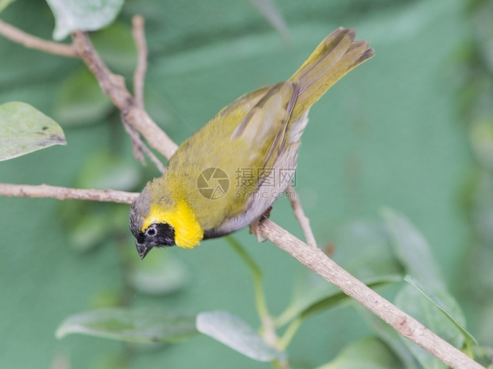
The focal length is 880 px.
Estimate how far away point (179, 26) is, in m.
0.395
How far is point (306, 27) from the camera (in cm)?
43.8
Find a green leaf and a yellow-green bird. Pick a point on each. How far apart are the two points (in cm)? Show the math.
Green leaf: at (130, 324), depth ≈ 31.6 cm
Yellow-green bird: at (240, 155), depth ≈ 34.6 cm
Offset in the image plane ≈ 7.3 cm
Depth offset = 34.6 - 31.6 = 3.0 cm
Distance = √(offset in the image plane² + depth offset²) = √(7.3² + 3.0²) = 7.9 cm
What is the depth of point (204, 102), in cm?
41.5
